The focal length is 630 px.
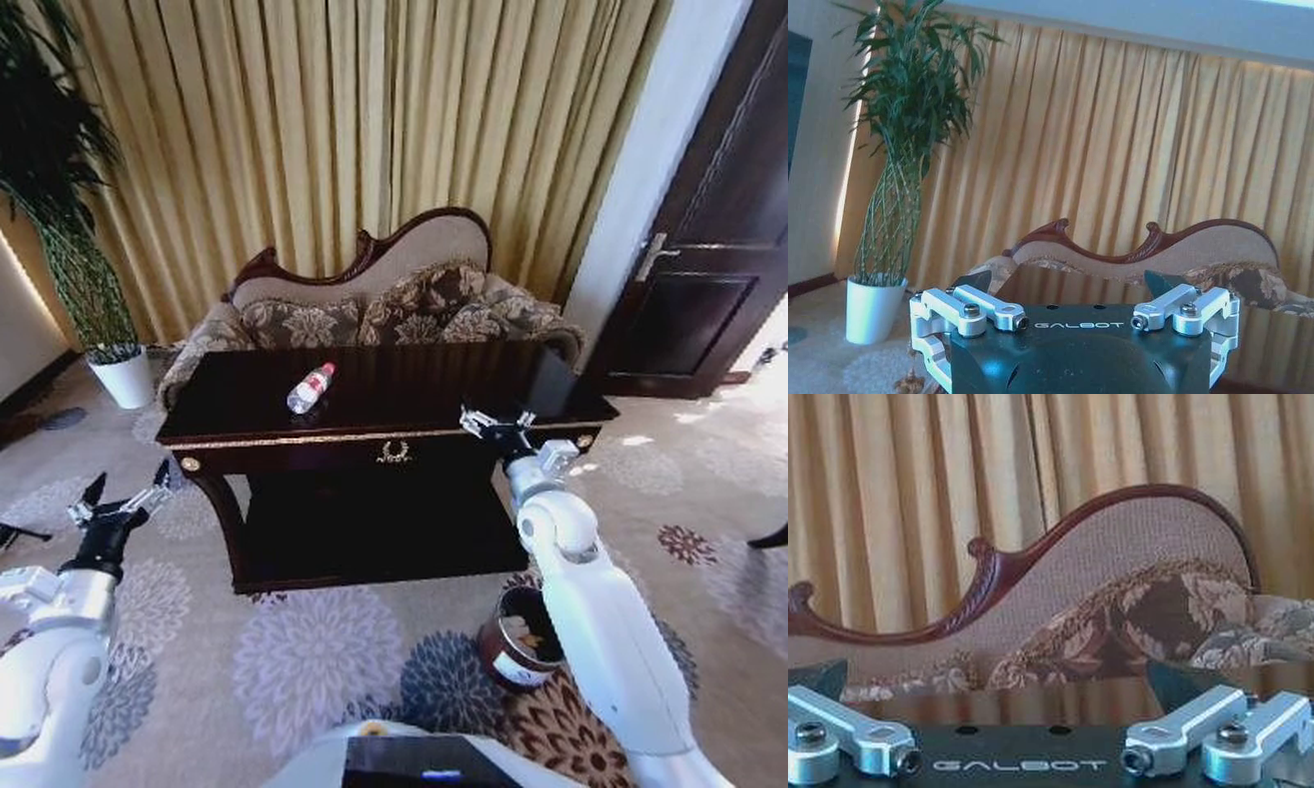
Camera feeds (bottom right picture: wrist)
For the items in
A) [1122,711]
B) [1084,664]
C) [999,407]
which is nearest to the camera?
[1122,711]

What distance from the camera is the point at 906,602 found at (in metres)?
2.414

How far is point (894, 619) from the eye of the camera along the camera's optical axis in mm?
2413

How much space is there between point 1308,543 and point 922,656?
5.162 feet

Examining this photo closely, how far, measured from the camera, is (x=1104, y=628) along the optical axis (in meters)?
1.655

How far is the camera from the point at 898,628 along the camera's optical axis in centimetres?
241.3

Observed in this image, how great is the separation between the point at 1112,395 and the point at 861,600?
4.159 feet

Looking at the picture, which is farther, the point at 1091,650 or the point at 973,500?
the point at 973,500

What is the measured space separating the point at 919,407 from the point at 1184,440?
1.038m

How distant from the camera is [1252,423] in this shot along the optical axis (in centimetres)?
248.4

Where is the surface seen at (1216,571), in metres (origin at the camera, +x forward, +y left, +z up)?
(1.686, -0.419, 0.054)

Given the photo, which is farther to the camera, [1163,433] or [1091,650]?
[1163,433]

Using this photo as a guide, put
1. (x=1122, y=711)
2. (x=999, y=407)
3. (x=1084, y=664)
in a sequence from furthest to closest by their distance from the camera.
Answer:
(x=999, y=407), (x=1084, y=664), (x=1122, y=711)

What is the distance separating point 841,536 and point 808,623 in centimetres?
60.7

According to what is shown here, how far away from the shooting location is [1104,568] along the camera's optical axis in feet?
6.091

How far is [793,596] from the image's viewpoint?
1.858m

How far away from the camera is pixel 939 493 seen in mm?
2386

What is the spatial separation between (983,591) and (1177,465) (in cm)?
102.2

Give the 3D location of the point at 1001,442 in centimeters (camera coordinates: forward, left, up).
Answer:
(235.1, 18.9, 56.3)

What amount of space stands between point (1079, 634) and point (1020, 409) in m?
1.083

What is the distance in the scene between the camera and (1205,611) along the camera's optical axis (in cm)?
164.4

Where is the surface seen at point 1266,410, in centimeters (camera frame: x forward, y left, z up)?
(248.1, -82.2, 69.7)
